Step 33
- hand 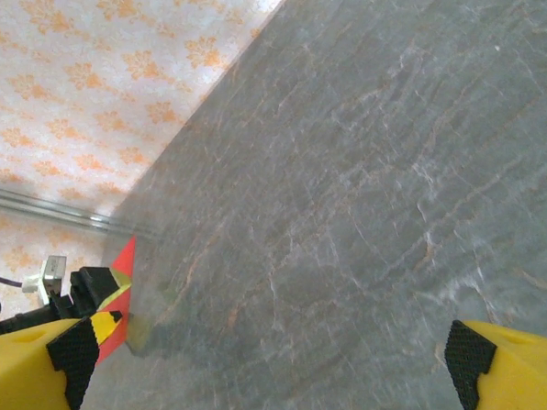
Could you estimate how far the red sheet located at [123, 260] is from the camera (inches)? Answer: approximately 26.0 inches
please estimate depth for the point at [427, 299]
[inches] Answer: approximately 7.4 inches
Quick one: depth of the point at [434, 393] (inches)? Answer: approximately 6.7 inches
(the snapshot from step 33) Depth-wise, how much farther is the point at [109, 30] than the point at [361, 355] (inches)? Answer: approximately 10.0 inches
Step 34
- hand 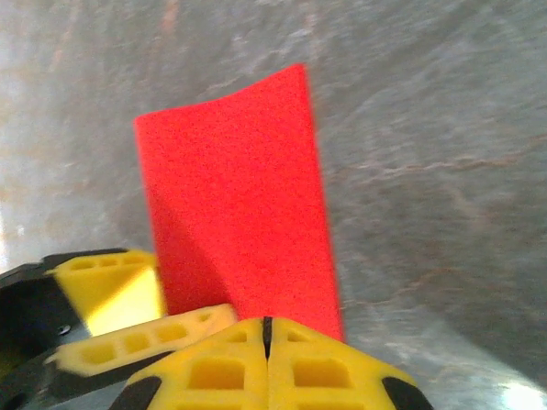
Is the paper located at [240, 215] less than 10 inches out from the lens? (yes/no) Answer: yes
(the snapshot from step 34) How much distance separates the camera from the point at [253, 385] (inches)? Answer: approximately 2.4 inches
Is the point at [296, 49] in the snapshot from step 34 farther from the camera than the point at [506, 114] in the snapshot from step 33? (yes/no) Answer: no
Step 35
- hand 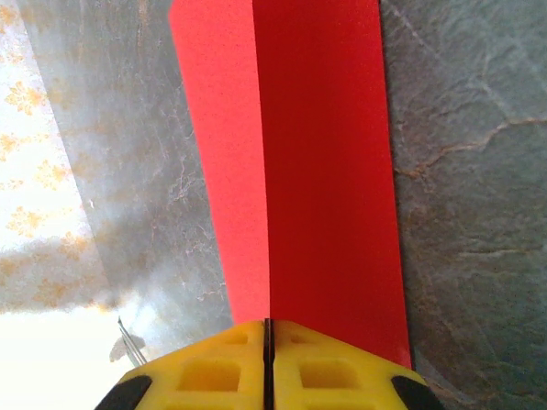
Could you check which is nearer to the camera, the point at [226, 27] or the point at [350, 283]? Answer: the point at [350, 283]
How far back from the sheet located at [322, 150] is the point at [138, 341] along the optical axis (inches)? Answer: approximately 18.7 inches
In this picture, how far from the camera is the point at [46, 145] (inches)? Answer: approximately 25.3 inches
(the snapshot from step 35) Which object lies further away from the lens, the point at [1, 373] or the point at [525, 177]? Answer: the point at [1, 373]
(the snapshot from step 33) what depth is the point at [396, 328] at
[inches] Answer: approximately 7.7 inches
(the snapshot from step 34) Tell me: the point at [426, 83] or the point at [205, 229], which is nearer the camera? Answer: the point at [426, 83]
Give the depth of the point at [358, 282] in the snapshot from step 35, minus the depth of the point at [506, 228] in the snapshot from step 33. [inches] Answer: -3.2 inches
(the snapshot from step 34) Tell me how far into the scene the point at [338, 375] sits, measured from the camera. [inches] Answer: approximately 2.8 inches
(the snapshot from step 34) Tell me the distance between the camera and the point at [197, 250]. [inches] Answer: approximately 6.2 inches
